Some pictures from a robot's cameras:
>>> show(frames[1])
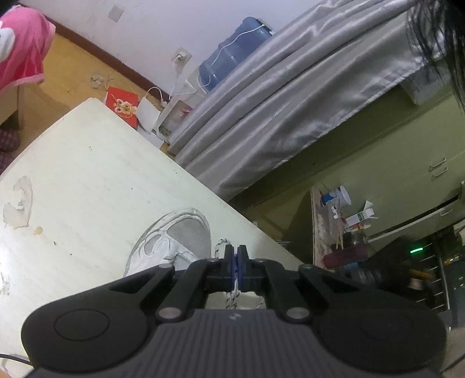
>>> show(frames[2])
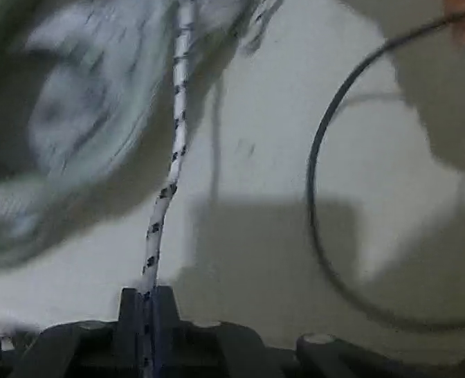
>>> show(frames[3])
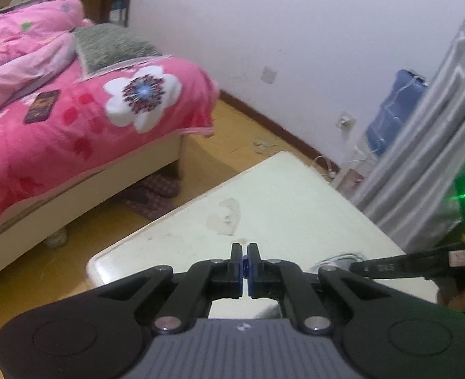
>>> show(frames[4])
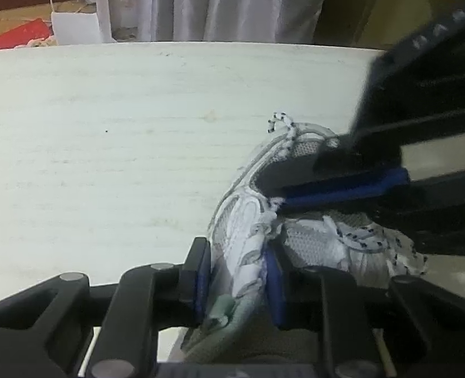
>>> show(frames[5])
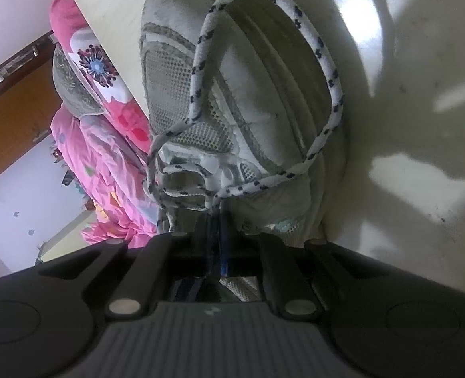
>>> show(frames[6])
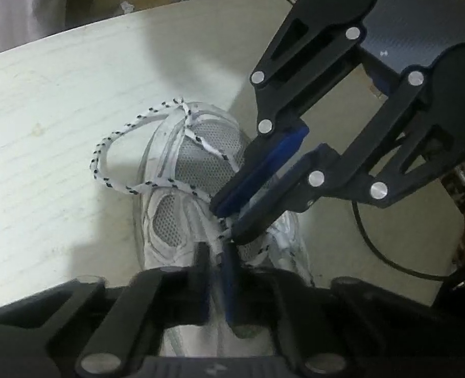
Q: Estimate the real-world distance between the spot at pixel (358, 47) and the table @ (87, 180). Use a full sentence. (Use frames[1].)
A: The actual distance between the spot at pixel (358, 47) and the table @ (87, 180) is close to 67.8 centimeters.
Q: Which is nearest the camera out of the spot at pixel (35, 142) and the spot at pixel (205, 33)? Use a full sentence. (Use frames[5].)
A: In the depth comparison of the spot at pixel (35, 142) and the spot at pixel (205, 33), the closer one is the spot at pixel (205, 33).
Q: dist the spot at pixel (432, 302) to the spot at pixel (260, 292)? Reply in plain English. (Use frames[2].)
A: Straight-line distance, the spot at pixel (432, 302) to the spot at pixel (260, 292): 15.4 centimeters.
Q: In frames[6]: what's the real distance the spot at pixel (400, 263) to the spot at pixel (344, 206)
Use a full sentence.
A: As the crow flies, the spot at pixel (400, 263) to the spot at pixel (344, 206) is 7.7 centimeters.
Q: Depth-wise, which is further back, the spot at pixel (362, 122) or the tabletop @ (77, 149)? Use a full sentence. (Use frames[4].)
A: Of the spot at pixel (362, 122) and the tabletop @ (77, 149), the more distant from the viewpoint is the tabletop @ (77, 149).
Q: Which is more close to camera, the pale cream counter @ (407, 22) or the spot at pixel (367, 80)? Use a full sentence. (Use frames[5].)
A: Comparing the pale cream counter @ (407, 22) and the spot at pixel (367, 80), the smaller distance from the camera belongs to the pale cream counter @ (407, 22).
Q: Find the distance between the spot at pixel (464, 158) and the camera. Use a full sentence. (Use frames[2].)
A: The camera's distance to the spot at pixel (464, 158) comes out to 38.9 centimeters.
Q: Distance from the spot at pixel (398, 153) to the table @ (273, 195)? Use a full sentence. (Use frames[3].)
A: The straight-line distance between the table @ (273, 195) and the spot at pixel (398, 153) is 66.0 centimeters.
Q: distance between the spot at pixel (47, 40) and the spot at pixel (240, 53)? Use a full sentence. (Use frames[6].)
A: The distance from the spot at pixel (47, 40) to the spot at pixel (240, 53) is 17.6 centimeters.
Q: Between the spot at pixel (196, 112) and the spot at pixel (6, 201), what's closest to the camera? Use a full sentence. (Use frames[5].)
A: Weighing the spot at pixel (196, 112) against the spot at pixel (6, 201) for camera distance, the nearer is the spot at pixel (196, 112).
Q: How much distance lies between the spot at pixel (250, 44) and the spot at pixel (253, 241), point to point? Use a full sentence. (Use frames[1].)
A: Taking depth into account, the spot at pixel (250, 44) and the spot at pixel (253, 241) are 73.5 centimeters apart.
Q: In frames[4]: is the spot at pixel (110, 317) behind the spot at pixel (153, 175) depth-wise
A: nope
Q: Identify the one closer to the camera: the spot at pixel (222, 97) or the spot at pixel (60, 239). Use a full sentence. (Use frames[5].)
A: Of the spot at pixel (222, 97) and the spot at pixel (60, 239), the lower depth value goes to the spot at pixel (222, 97).
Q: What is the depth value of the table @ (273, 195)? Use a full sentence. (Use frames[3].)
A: The table @ (273, 195) sits 40.1 centimeters from the camera.
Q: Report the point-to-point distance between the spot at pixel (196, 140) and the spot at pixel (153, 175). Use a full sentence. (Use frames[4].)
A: The segment joining the spot at pixel (196, 140) and the spot at pixel (153, 175) has a length of 3.8 centimeters.
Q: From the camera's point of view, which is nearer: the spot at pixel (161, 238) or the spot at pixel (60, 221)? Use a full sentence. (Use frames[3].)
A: Between the spot at pixel (161, 238) and the spot at pixel (60, 221), the lens is nearest to the spot at pixel (161, 238).
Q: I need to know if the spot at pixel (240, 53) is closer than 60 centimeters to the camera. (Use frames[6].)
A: yep
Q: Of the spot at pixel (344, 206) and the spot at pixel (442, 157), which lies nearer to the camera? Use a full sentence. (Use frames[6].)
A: The spot at pixel (344, 206) and the spot at pixel (442, 157) differ in depth, and the closer of them is the spot at pixel (442, 157).
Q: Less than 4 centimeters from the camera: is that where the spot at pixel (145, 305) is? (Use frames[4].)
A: nope
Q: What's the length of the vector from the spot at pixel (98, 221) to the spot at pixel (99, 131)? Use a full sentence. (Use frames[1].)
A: The direct distance between the spot at pixel (98, 221) and the spot at pixel (99, 131) works out to 13.3 centimeters.
